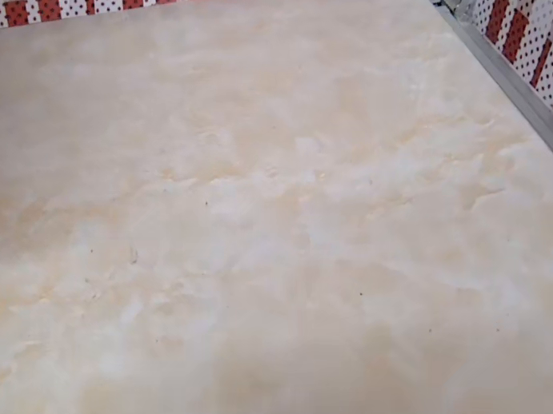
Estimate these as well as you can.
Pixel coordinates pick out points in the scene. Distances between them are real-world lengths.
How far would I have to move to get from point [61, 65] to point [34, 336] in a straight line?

23.6 centimetres

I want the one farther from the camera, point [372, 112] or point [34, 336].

Point [372, 112]

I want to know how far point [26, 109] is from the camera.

37.1 centimetres

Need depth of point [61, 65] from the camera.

41.1 centimetres

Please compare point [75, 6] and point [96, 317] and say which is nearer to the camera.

Point [96, 317]

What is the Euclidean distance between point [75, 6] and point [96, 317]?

34.0 centimetres

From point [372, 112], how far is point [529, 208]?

11.0 centimetres

